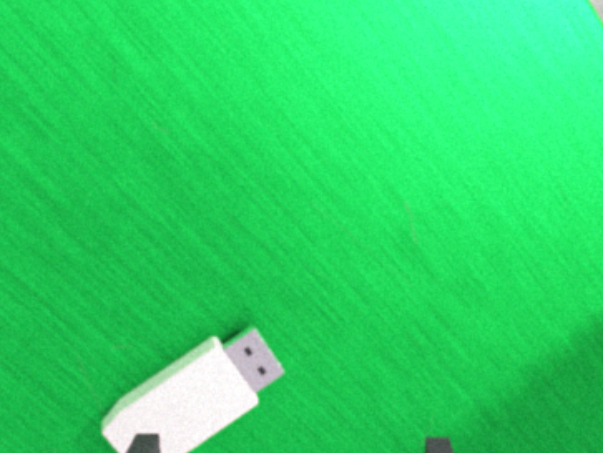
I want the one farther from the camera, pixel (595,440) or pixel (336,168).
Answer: pixel (595,440)
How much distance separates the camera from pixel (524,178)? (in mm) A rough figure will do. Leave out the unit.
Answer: 178
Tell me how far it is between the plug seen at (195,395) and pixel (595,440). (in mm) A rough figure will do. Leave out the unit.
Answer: 122
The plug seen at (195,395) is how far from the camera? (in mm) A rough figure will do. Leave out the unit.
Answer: 160
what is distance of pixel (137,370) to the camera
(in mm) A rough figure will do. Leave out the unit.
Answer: 164
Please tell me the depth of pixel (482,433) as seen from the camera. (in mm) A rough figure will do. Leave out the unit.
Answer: 192
